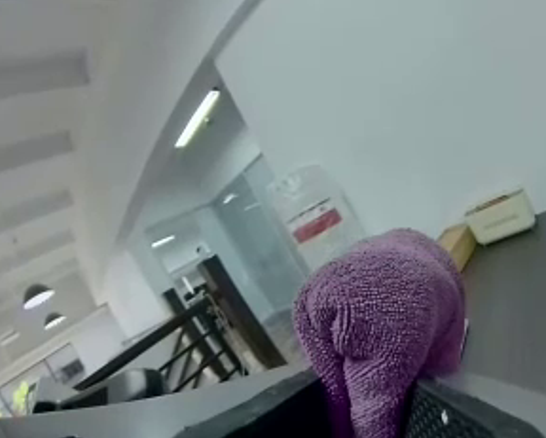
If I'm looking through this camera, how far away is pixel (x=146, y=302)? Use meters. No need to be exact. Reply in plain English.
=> Somewhere near 4.3 metres.
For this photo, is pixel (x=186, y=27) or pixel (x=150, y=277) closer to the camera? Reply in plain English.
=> It looks like pixel (x=186, y=27) is nearer.
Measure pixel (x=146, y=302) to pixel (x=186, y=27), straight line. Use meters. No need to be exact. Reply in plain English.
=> Estimated: 3.9 metres.
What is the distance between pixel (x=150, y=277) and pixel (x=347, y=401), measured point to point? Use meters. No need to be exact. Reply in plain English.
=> ~4.8 metres
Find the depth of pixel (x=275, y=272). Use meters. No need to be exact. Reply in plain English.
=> Close to 4.6 metres.
